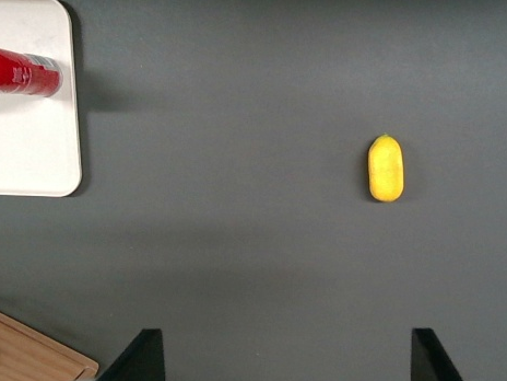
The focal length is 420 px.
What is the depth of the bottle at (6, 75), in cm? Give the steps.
Actual span ≈ 4.6 cm
Edges: (5, 92), (9, 51)
Span in the image = sqrt((9 - 5)^2 + (92 - 51)^2) = 41 px
Distance from the camera = focal length * actual span / span in the image = 420 * 4.6 / 41 = 47.1 cm
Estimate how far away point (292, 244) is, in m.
0.607
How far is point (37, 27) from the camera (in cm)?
55.9
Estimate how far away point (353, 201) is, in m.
0.594
